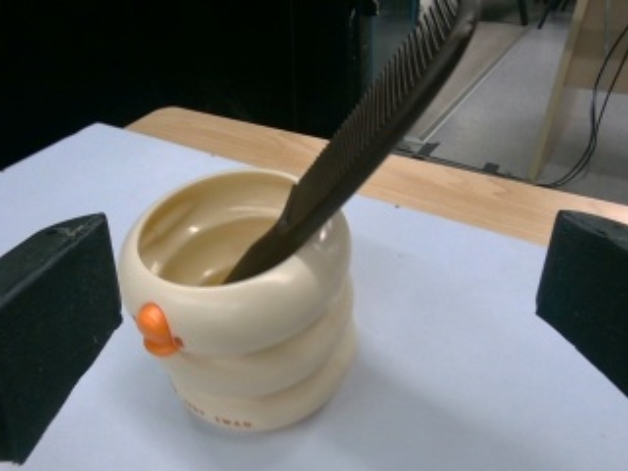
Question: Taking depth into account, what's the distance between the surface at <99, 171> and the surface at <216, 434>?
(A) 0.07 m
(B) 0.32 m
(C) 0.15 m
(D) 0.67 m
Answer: (B)

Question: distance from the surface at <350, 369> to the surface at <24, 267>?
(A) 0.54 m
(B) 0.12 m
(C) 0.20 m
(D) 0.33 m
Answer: (C)

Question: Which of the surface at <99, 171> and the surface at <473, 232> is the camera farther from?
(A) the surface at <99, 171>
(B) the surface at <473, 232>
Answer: (A)

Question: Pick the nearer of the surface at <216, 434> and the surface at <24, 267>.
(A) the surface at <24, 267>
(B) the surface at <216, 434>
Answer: (A)

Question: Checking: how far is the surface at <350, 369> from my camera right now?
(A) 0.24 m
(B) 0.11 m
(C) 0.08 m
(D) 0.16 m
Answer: (A)

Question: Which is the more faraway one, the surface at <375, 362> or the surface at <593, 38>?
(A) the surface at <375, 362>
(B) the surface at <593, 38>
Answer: (B)

